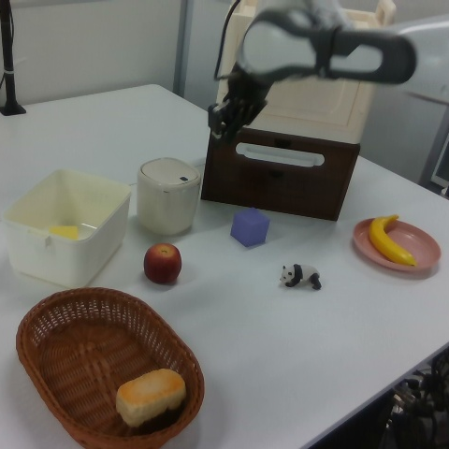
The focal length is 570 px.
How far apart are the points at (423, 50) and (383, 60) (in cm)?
4.3
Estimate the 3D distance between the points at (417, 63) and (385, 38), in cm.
4.6
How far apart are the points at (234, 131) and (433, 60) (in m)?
0.469
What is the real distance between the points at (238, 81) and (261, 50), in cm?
18.7
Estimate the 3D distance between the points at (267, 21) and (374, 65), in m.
0.172
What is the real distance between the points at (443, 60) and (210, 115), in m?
0.437
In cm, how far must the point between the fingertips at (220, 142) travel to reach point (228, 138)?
1.8
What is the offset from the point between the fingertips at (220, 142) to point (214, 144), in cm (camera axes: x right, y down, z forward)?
-1.3, 0.7, -2.4
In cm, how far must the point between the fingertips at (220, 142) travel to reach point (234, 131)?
3.7
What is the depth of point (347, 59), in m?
0.705
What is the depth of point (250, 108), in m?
1.031
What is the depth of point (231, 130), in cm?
109.2
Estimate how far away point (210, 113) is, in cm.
101.0
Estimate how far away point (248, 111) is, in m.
1.037
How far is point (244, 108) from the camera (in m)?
1.036
